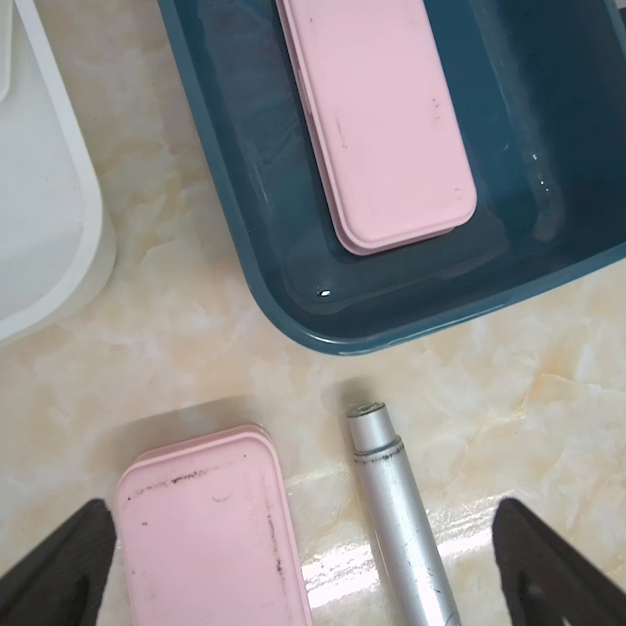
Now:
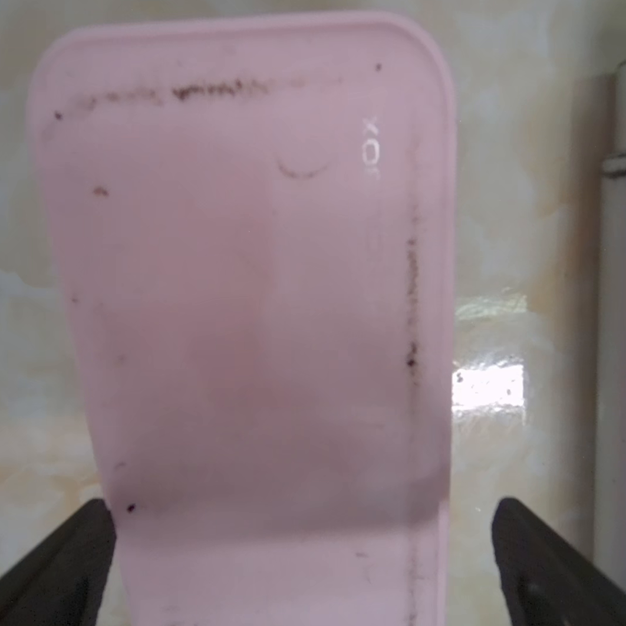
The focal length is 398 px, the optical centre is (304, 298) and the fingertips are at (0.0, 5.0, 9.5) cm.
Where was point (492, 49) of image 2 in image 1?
[300, 411]
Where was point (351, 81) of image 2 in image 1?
[235, 462]
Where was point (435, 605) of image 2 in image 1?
out of view
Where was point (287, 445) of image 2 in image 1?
[230, 623]
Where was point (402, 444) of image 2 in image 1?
[283, 610]
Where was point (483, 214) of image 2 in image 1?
[313, 479]
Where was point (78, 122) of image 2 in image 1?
[136, 499]
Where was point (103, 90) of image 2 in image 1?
[146, 486]
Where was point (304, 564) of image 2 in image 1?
out of view
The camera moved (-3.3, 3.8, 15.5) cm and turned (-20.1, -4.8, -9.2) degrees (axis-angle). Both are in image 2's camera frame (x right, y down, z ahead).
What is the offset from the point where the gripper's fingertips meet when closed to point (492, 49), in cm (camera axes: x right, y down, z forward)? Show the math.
Match in image 1: (300, 411)
Lens distortion: small, but non-square pixels can throw off triangulation
Depth ≈ 10.3 cm
Right of the camera ≈ 4.9 cm
Down from the camera ≈ -6.1 cm
From the fingertips = (right, down, depth) - fingertips = (4.9, -6.1, 10.3) - (0.0, 5.0, 9.5) = (4.9, -11.1, 0.8) cm
Is that point where the fingertips would close? no
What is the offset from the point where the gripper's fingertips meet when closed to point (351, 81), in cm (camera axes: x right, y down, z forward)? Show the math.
Match in image 1: (235, 462)
Lens distortion: small, but non-square pixels can throw off triangulation
Depth ≈ 7.7 cm
Right of the camera ≈ 0.9 cm
Down from the camera ≈ -3.9 cm
From the fingertips = (right, down, depth) - fingertips = (0.9, -3.9, 7.7) - (0.0, 5.0, 9.5) = (0.9, -8.9, -1.8) cm
Is that point where the fingertips would close? no
